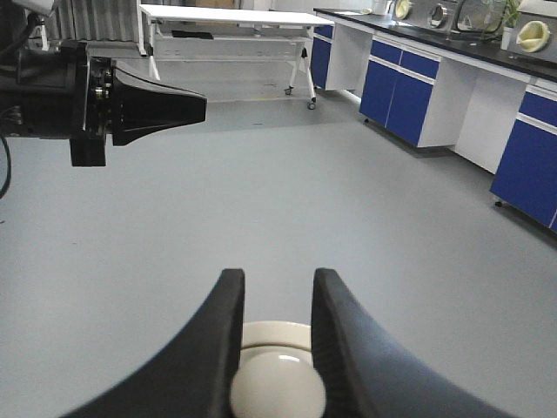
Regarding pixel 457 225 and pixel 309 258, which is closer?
pixel 309 258

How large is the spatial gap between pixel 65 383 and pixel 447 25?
2.813 meters

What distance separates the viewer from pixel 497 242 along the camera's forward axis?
6.879 feet

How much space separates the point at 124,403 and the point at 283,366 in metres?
0.036

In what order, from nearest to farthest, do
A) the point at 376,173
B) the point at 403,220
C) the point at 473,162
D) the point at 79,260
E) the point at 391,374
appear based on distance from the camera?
the point at 391,374 → the point at 79,260 → the point at 403,220 → the point at 376,173 → the point at 473,162

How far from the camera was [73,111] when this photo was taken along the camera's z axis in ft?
0.945

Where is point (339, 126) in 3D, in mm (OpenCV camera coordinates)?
(508, -531, 3473)

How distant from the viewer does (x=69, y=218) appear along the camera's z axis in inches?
77.80

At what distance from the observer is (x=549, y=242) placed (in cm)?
213.0

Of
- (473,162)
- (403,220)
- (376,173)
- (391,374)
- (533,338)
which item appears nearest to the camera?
(391,374)

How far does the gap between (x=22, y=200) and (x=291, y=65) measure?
2870mm

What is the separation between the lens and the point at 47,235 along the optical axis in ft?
6.040

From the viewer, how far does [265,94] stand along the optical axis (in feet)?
13.658

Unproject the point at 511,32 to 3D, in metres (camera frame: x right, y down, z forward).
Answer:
(1.320, -0.899, 2.449)

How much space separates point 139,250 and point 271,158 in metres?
1.227

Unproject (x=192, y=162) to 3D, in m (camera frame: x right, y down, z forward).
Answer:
(-0.512, -0.184, 2.631)

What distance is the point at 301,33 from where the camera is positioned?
3.670m

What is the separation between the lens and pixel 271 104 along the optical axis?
152.74 inches

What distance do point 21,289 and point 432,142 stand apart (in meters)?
2.518

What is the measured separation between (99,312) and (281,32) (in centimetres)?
280.3

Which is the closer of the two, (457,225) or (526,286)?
(526,286)

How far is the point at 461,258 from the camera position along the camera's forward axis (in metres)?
1.953

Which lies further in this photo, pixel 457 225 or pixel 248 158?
pixel 248 158
